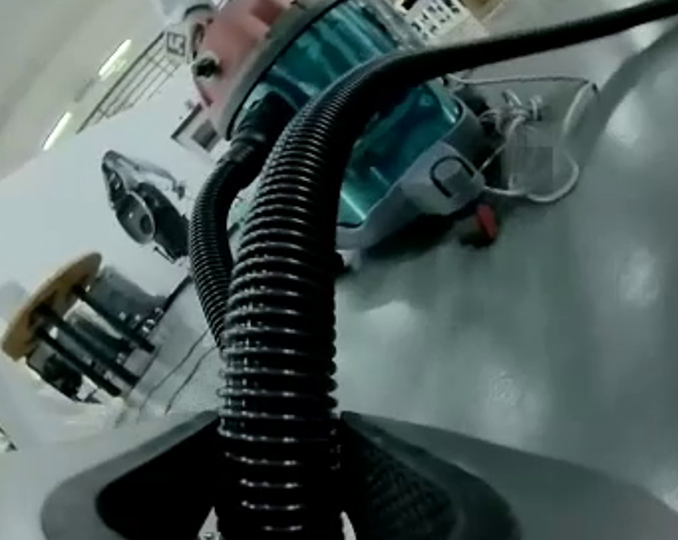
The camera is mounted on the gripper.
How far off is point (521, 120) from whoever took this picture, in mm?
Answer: About 382 millimeters.
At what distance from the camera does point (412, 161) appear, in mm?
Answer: About 406 millimeters.
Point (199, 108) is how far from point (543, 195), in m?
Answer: About 1.621 meters.
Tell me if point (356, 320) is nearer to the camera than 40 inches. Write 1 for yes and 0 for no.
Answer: 1
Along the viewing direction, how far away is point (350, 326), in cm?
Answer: About 45.1 centimeters.
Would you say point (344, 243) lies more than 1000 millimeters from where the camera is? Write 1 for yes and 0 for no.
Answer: 0
